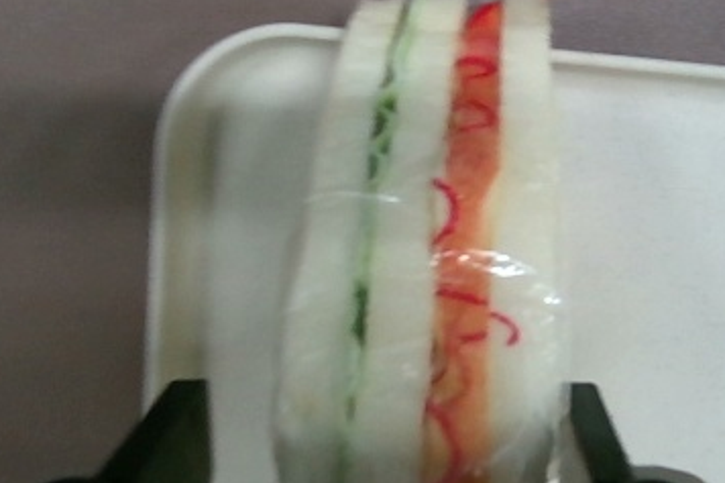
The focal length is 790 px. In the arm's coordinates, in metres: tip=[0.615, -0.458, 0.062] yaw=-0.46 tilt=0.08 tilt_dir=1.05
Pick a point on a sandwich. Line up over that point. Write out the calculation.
Sandwich: pixel (424, 331)
Going straight down, the gripper lands at: (389, 408)
Offset right in the picture ≈ 0.009 m
Offset up in the picture ≈ 0.023 m
Picture right, in the arm's axes = (cos(yaw), sin(yaw)) = (cos(-0.46), sin(-0.46)) = (0.896, -0.444)
Picture up, in the arm's axes = (-sin(yaw), cos(yaw)) = (0.444, 0.896)
Move = offset right * picture right + offset up * picture up = 0.009 * (0.896, -0.444) + 0.023 * (0.444, 0.896) = (0.018, 0.017) m
Target = tip + move = (0.615, -0.458) + (0.018, 0.017) = (0.633, -0.441) m
Distance to move = sqrt(0.018^2 + 0.017^2) = 0.025 m
Lined up to begin with (within 0.02 m)? 0.025 >= 0.02, so no
